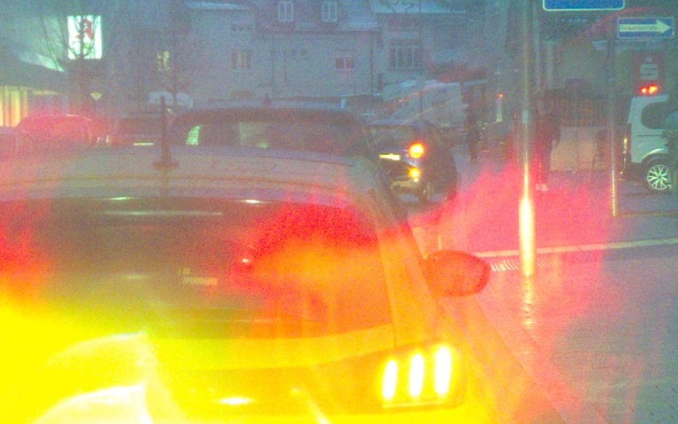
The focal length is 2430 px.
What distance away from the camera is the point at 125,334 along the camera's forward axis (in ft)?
17.9

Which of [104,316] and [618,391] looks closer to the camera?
[104,316]

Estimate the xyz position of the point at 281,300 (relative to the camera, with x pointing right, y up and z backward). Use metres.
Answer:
(-0.13, -0.19, -5.37)

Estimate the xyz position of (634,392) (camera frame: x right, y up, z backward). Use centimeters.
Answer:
(161, -97, -1329)

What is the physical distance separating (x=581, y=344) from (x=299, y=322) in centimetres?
1067

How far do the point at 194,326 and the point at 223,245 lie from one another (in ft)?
1.22

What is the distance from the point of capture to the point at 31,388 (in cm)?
538

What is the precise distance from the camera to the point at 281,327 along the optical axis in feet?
17.7

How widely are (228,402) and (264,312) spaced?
0.73ft

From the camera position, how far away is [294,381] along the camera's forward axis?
537 centimetres

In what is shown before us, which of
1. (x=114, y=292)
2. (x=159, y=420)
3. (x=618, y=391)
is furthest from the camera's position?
(x=618, y=391)

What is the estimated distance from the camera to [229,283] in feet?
18.0

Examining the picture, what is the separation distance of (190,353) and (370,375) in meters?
0.41

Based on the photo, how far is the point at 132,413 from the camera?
5.33 meters

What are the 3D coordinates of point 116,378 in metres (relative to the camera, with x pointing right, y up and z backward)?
(-0.49, -0.36, -5.38)

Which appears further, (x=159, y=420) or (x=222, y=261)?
(x=222, y=261)

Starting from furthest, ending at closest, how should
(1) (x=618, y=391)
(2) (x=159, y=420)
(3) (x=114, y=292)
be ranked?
(1) (x=618, y=391), (3) (x=114, y=292), (2) (x=159, y=420)

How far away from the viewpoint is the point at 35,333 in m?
5.45

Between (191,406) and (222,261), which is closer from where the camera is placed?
(191,406)

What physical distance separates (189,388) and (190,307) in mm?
262

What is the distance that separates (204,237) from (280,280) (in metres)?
0.27

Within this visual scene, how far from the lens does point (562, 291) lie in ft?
67.7

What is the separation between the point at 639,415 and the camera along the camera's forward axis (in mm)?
12093
